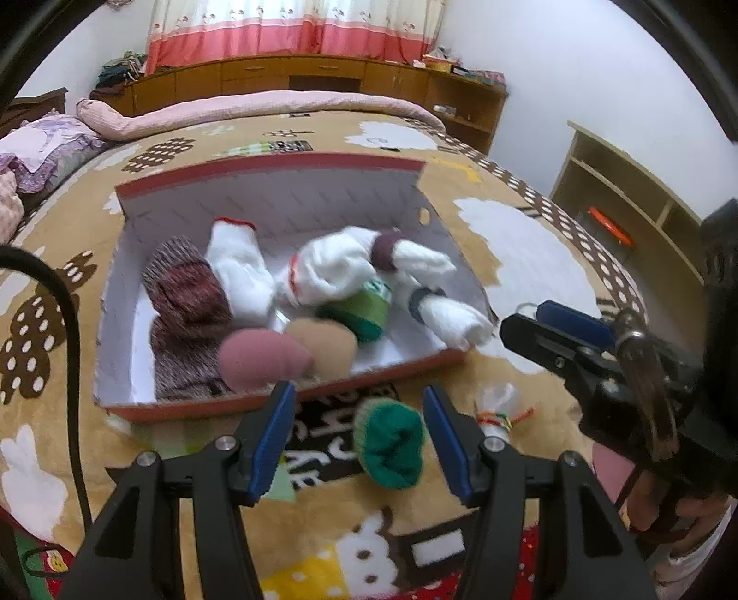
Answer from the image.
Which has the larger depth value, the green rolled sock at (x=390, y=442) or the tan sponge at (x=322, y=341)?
the tan sponge
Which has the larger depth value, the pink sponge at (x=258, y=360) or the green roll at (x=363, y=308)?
the green roll
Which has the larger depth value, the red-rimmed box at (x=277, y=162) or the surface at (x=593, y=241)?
the surface at (x=593, y=241)
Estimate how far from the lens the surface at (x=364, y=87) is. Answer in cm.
174.6 cm
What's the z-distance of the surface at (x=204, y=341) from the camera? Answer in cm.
15.5 cm
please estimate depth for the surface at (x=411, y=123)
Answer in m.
0.902 m
